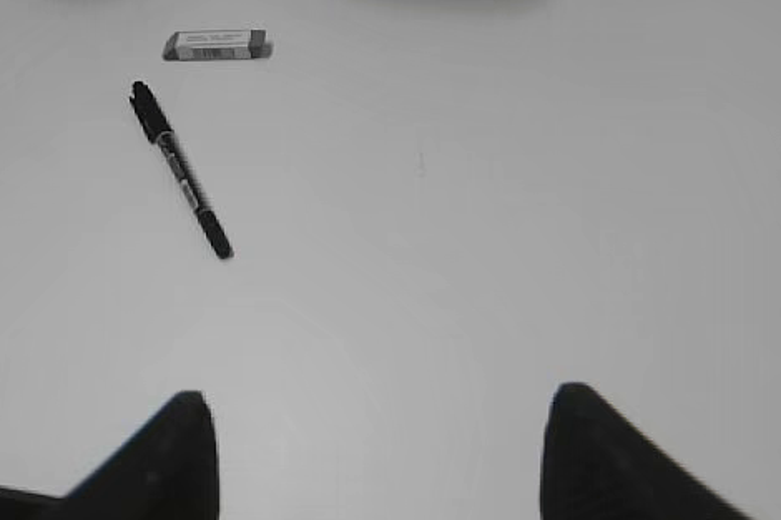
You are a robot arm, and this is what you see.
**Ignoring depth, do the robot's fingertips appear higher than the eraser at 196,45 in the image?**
No.

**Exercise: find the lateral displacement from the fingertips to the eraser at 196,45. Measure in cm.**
10.4 centimetres left, more or less.

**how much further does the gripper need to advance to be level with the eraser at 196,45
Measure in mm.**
Around 410 millimetres forward.

